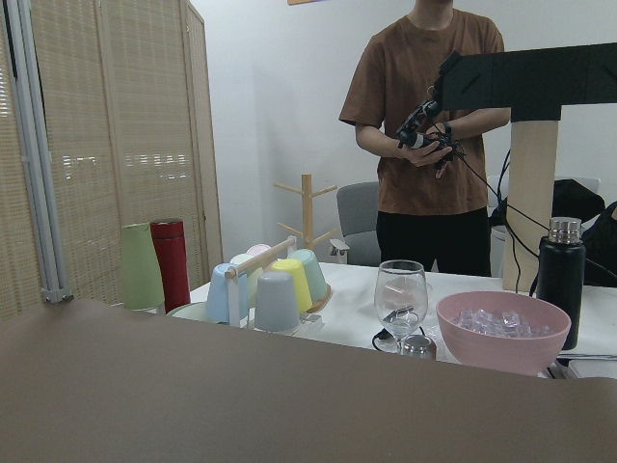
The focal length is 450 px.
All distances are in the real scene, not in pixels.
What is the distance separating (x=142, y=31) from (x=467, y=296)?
4.843ft

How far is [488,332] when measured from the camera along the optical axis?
0.705 metres

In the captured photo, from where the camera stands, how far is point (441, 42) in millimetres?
1318

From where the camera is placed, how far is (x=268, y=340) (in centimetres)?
62.6

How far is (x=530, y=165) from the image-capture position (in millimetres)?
1004

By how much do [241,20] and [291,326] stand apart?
2304 millimetres

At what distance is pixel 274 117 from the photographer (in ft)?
8.586

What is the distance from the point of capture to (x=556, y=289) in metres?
0.762

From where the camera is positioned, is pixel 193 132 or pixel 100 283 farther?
pixel 193 132

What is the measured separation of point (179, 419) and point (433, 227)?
45.53 inches

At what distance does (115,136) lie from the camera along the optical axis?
153.4 centimetres

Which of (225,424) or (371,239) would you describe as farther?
(371,239)

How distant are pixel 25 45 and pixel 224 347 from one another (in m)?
0.568

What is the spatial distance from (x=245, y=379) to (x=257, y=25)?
2.415 metres

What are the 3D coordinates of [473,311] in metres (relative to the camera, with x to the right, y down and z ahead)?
(0.290, 0.136, 0.790)

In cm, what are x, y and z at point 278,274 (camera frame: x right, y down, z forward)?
(-5.0, 6.5, 72.6)

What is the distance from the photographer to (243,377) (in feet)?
1.746

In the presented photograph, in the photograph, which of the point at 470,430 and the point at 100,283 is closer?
the point at 470,430

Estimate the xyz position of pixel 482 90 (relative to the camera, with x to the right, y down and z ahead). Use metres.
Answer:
(0.395, -0.327, 1.020)

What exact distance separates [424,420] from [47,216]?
0.672 meters

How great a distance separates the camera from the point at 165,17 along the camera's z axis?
5.642ft

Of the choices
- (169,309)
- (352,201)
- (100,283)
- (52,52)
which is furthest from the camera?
(352,201)

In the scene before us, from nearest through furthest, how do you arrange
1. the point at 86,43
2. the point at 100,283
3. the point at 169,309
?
the point at 169,309 < the point at 86,43 < the point at 100,283
